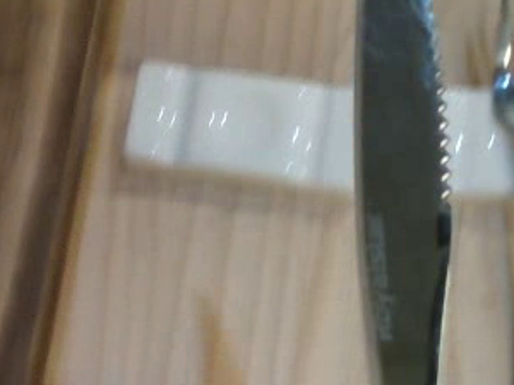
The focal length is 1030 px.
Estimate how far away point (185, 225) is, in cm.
45.3
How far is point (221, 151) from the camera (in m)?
0.443
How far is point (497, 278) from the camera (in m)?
0.428
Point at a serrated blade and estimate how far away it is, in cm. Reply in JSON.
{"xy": [403, 192], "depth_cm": 15.7}
